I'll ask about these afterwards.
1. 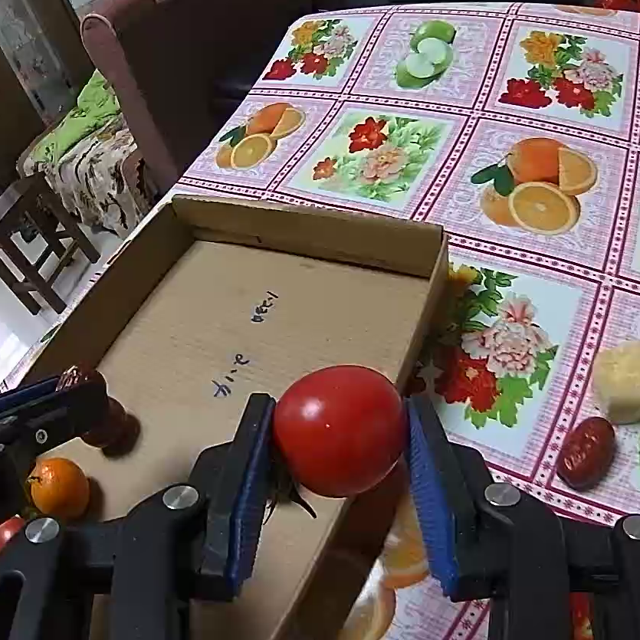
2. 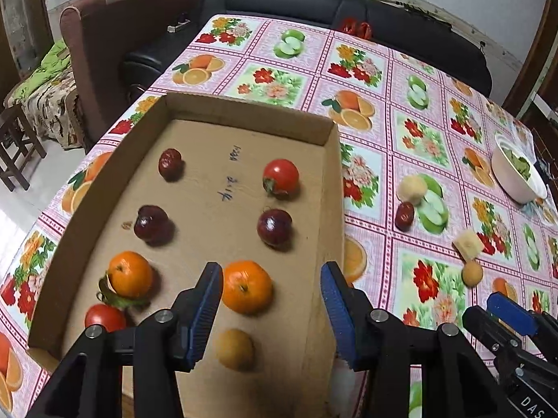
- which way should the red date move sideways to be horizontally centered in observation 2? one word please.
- right
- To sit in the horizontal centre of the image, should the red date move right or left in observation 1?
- left
